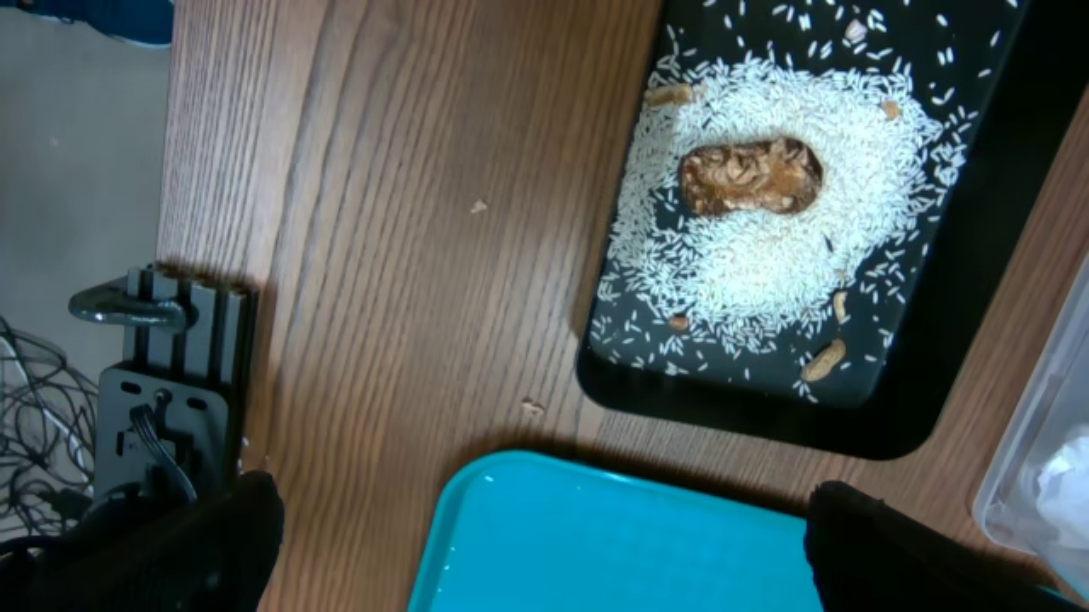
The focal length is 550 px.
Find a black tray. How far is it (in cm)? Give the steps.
Pixel: (945, 323)
Endpoints: (627, 151), (1015, 245)
Span in pixels = sqrt((1015 - 627)**2 + (245 - 151)**2) = 399 px
True span ~ 19.7 cm
Distance = focal length * true span / span in pixels = 550 * 19.7 / 399 = 27.2 cm
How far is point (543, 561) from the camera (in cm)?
34.7
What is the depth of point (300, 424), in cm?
32.5
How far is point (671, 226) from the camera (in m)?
0.286
